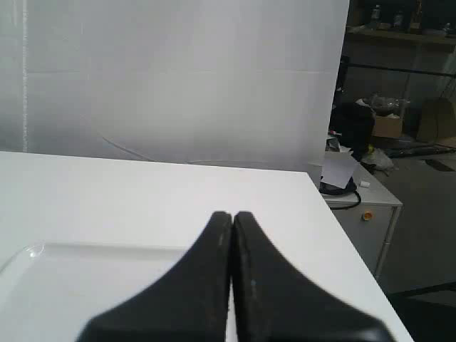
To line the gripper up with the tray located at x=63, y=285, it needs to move 18 cm to the left.
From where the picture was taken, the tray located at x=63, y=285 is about 38 cm away.
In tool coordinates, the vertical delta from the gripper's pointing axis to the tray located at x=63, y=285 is 19 cm down.
